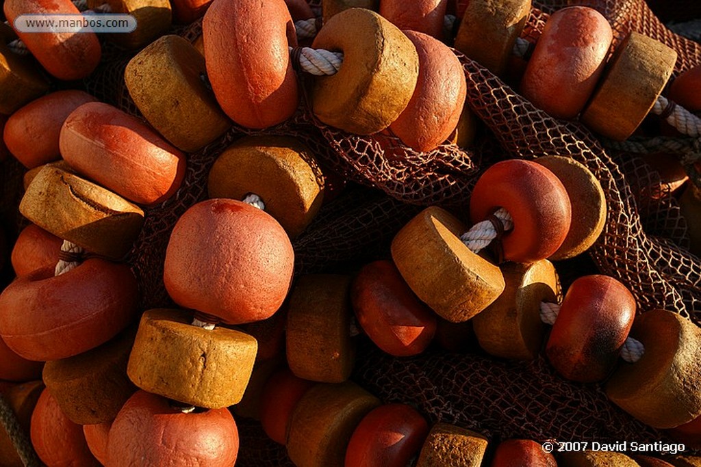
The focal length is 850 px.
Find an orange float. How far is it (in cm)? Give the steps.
Position in the image: (229, 262)
Endpoints: (170, 236), (288, 287)
Apparent size = √((288 - 170)² + (287 - 236)²) = 129 px
Physical size ≈ 11.5 cm
Depth = focal length × physical size / apparent size = 850 × 11.5 / 129 = 75.8 cm
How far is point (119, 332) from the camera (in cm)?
84.3
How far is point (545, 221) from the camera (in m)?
0.808
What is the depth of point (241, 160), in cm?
83.4
